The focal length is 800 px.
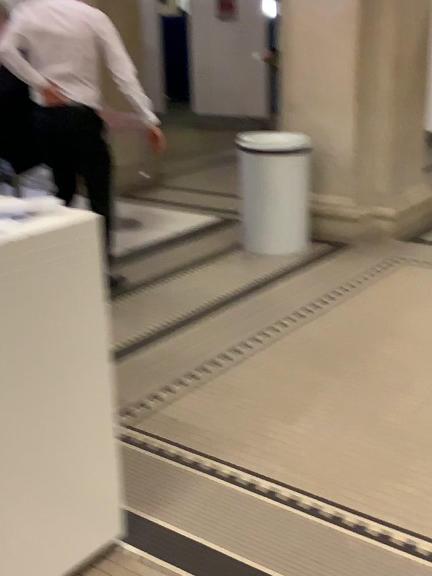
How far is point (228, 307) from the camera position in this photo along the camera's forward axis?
13.8 ft

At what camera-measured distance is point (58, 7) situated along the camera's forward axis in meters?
4.15

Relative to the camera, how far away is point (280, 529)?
240 centimetres

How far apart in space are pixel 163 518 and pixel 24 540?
20.9 inches

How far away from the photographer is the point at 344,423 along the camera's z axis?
300 centimetres

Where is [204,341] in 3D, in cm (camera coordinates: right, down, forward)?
(-5, 25, 380)

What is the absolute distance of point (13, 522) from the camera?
6.68ft

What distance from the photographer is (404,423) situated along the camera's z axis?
2982 mm

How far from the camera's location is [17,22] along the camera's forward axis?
4.13 metres

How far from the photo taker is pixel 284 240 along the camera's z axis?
16.0ft

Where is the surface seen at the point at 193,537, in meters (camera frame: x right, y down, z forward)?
(-0.06, 0.74, 2.38)

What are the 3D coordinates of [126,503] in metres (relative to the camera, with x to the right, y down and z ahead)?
(-0.29, 0.69, 2.58)

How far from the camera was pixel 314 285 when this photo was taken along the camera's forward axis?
14.8 ft

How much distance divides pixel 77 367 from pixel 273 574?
2.56 ft

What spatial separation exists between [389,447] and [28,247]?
1.55 m
